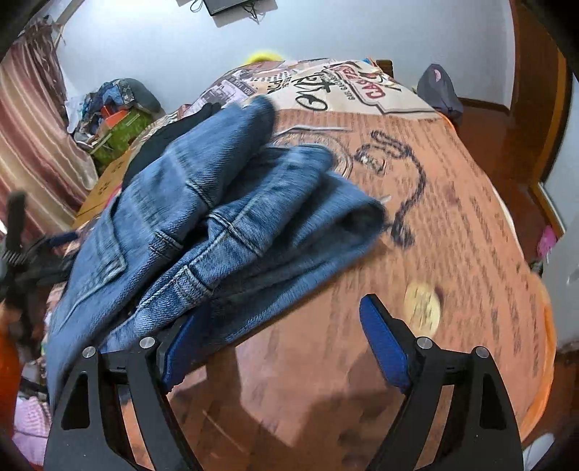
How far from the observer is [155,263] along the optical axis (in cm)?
9.9

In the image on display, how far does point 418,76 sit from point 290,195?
5.896ft

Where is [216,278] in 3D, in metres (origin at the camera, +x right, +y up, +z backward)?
(-0.031, -0.017, -0.101)

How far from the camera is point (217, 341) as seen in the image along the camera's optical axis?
0.125 meters

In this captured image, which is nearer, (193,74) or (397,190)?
(397,190)

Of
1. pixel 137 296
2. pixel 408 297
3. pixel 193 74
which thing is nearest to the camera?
pixel 137 296

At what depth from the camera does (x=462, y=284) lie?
135mm

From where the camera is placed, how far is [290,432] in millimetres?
89

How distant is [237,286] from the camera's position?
125 mm

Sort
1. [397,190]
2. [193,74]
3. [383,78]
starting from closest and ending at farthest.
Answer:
[397,190] < [383,78] < [193,74]

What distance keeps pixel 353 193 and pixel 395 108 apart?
0.989 ft

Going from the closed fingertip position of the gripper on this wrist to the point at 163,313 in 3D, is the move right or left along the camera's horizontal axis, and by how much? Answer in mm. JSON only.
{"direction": "left", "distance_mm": 58}

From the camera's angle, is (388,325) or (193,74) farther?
(193,74)

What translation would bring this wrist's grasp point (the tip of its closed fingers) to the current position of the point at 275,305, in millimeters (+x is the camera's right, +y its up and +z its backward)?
(-6, -3, -4)

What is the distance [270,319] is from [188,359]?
0.069m

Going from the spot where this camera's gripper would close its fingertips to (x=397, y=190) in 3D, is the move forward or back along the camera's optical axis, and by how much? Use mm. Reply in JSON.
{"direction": "forward", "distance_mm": 84}

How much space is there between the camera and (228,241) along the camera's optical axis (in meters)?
0.103

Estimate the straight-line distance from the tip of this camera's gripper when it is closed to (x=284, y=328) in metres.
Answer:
0.019

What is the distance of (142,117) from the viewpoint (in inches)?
52.57

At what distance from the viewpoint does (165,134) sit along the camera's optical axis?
0.447m

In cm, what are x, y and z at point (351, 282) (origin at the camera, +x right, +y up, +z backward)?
(4.8, -2.9, -14.8)

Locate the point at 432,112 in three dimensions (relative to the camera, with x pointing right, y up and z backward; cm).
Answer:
(27.9, 23.8, -29.5)

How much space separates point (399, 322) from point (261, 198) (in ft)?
0.286

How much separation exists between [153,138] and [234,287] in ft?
1.769

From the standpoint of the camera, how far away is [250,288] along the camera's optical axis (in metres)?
0.129

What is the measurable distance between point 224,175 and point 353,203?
77mm
